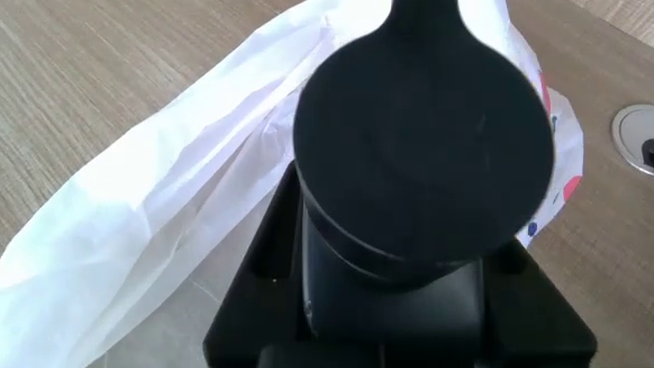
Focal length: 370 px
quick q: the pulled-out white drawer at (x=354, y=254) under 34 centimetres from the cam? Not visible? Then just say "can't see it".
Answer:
can't see it
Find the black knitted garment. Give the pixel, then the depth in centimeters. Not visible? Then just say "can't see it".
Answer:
can't see it
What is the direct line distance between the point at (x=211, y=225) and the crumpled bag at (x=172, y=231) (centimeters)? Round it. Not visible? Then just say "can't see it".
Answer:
~2 centimetres
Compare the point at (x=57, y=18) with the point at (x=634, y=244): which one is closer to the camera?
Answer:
The point at (x=634, y=244)
